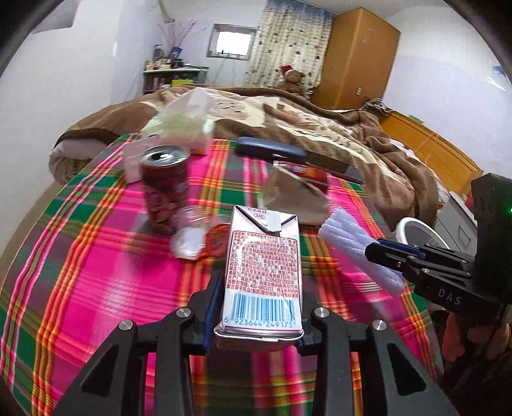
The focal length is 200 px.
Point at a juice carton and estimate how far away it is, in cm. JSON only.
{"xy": [263, 275], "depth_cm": 8.5}
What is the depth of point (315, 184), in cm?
27.0
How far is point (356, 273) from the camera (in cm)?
21.5
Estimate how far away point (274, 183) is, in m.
0.25
